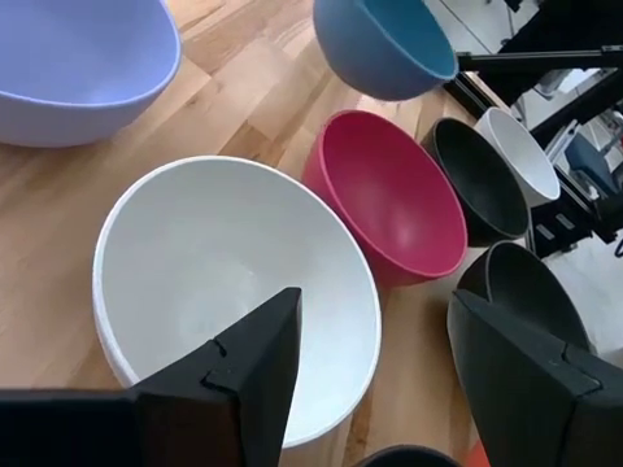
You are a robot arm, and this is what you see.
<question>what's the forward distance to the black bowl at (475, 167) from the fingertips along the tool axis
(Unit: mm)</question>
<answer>415 millimetres</answer>
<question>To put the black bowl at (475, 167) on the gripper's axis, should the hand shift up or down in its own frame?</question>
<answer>down</answer>
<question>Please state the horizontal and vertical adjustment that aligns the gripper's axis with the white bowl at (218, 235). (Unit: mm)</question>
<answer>left by 88 millimetres; down by 32 millimetres</answer>
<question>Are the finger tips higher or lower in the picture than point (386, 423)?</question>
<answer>higher</answer>
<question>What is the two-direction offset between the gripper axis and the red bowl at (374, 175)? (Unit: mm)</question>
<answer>right by 17 millimetres; down by 26 millimetres</answer>
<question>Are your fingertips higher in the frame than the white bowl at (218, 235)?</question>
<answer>no</answer>
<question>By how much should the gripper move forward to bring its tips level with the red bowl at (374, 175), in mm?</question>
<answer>300 millimetres</answer>
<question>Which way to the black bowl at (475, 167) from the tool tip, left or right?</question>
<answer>right</answer>
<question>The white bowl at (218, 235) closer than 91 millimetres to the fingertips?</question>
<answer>no</answer>
